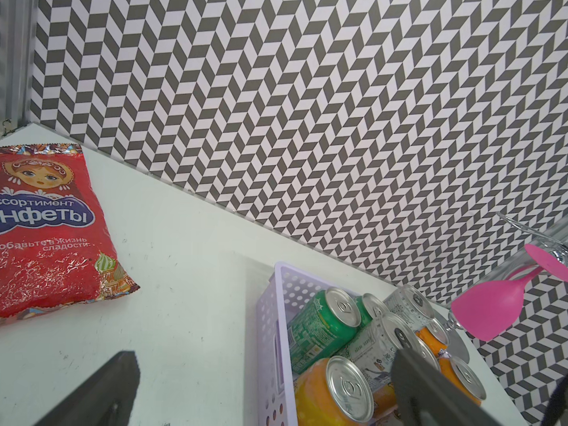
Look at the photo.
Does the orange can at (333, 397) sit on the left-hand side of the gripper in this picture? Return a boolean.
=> False
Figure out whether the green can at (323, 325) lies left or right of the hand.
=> Right.
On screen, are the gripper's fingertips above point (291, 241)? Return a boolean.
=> False.
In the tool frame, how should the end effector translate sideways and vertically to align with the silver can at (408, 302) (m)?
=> 0.218m to the right and 0.196m down.
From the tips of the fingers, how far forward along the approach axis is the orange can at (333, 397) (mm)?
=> 80mm.
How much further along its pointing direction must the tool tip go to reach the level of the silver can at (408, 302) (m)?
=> 0.217m.
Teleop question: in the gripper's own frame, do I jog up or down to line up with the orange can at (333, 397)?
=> Down.
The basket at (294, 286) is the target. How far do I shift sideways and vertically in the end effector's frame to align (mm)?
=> 64mm to the right and 204mm down.
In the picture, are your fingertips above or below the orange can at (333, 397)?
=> Above.
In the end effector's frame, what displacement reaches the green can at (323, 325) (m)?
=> 0.084m to the right, 0.178m down and 0.164m forward.
